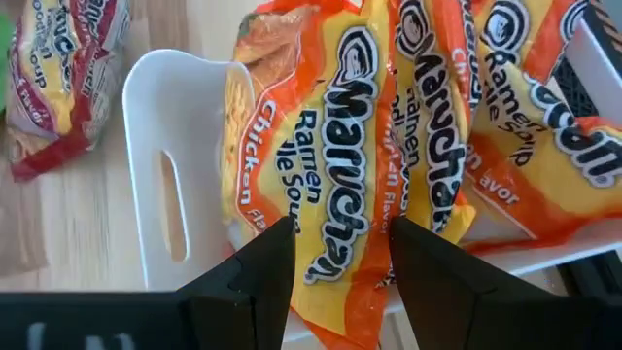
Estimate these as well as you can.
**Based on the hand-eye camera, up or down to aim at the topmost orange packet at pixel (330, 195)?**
up

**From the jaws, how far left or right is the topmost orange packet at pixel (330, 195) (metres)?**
0.005 left

